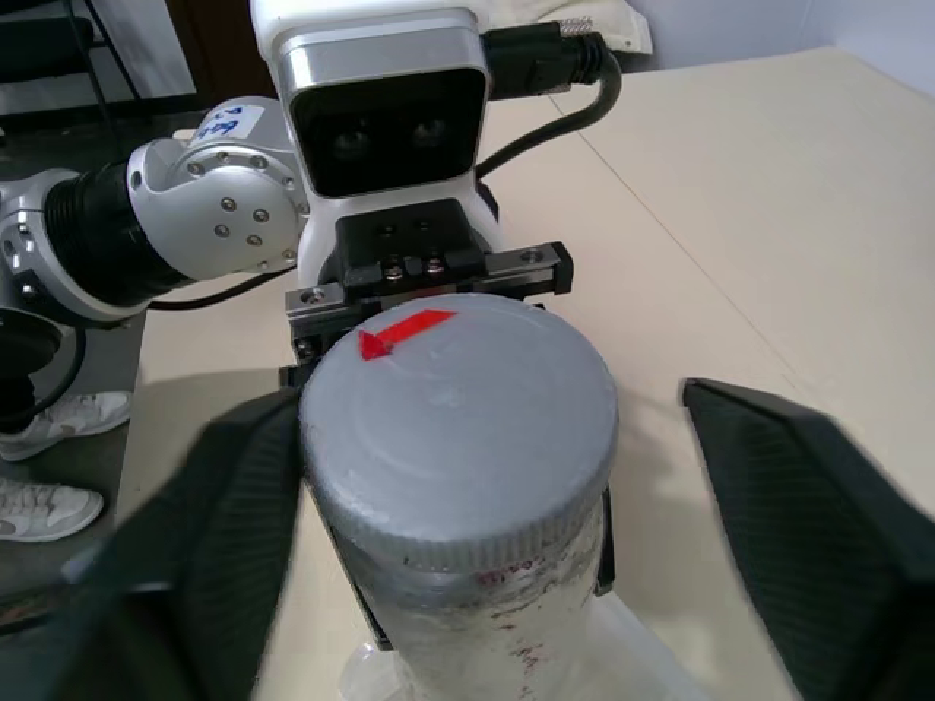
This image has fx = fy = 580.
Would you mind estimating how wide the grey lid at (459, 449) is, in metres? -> approximately 0.045 m
